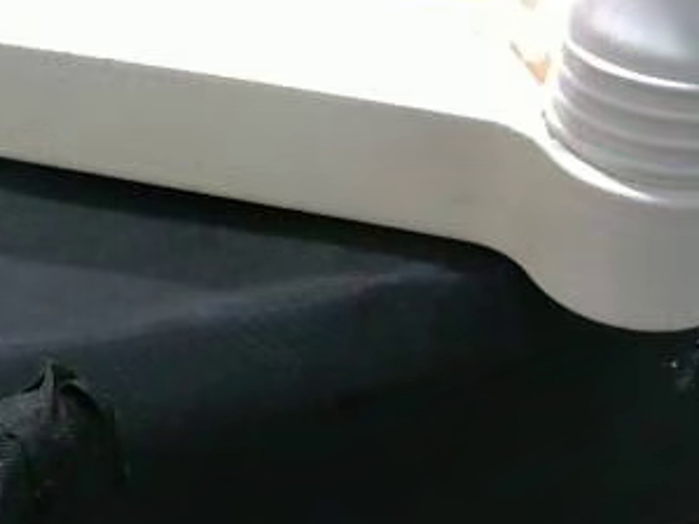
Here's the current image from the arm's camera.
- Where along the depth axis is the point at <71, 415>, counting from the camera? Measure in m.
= 0.091
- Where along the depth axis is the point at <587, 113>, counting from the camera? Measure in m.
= 0.181
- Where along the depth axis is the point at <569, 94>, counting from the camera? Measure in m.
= 0.184
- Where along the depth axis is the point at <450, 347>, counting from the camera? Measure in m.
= 0.221
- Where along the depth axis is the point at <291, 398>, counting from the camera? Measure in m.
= 0.215
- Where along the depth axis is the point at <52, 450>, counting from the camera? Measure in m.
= 0.085
